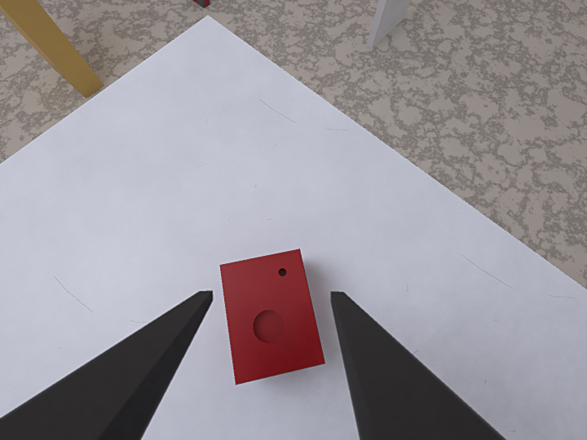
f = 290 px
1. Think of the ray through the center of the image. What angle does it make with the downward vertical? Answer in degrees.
18
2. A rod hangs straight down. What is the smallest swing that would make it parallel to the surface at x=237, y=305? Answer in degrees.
90
